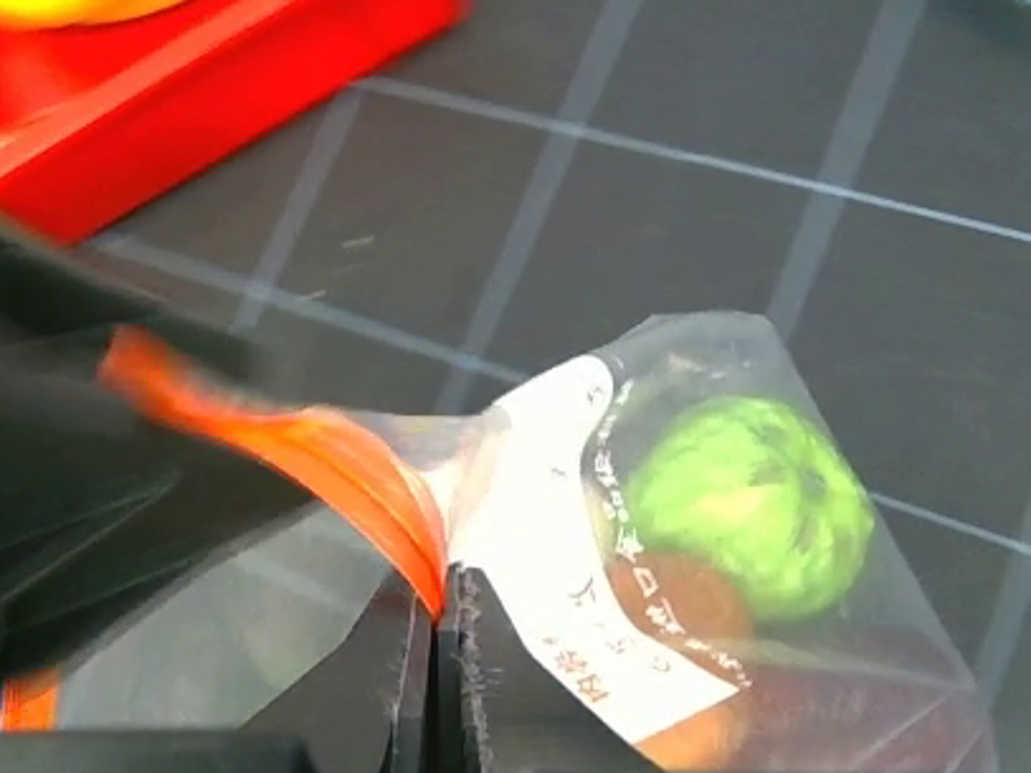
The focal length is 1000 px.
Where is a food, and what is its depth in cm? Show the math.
Position in the image: (746, 490)
Edge pixels: (662, 439), (859, 568)
Size in pixels = √((859 - 662)² + (568 - 439)²) = 235 px
True size ≈ 8.1 cm
Depth = focal length × true size / size in pixels = 1000 × 8.1 / 235 = 34.5 cm
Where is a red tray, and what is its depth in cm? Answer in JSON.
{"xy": [54, 125], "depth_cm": 38.6}
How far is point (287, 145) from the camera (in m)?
0.449
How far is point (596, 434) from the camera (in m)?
0.373
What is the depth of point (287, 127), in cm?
45.2
